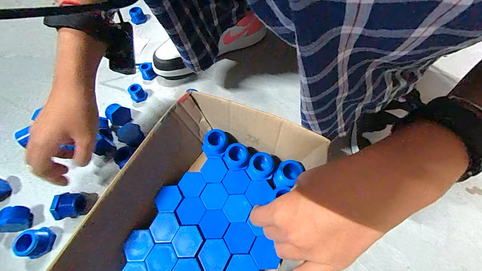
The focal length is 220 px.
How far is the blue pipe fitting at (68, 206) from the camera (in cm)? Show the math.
Endpoints: (50, 206), (86, 206)
Real size ≈ 5.1 cm
Apparent size = 86 − 50 = 36 px
Distance = focal length × real size ÷ apparent size = 220 × 5.1 ÷ 36 = 31.2 cm
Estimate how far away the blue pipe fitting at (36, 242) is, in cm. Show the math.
Endpoints: (11, 247), (55, 239)
Real size ≈ 6.1 cm
Apparent size = √((55 − 11)² + (247 − 239)²) = 45 px
Distance = focal length × real size ÷ apparent size = 220 × 6.1 ÷ 45 = 29.8 cm
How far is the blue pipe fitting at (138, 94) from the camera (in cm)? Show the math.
Endpoints: (130, 85), (144, 100)
Real size ≈ 4.1 cm
Apparent size = √((144 − 130)² + (100 − 85)²) = 21 px
Distance = focal length × real size ÷ apparent size = 220 × 4.1 ÷ 21 = 43.0 cm
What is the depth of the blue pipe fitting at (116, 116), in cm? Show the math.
Endpoints: (105, 114), (131, 114)
Real size ≈ 4.7 cm
Apparent size = 131 − 105 = 26 px
Distance = focal length × real size ÷ apparent size = 220 × 4.7 ÷ 26 = 39.8 cm
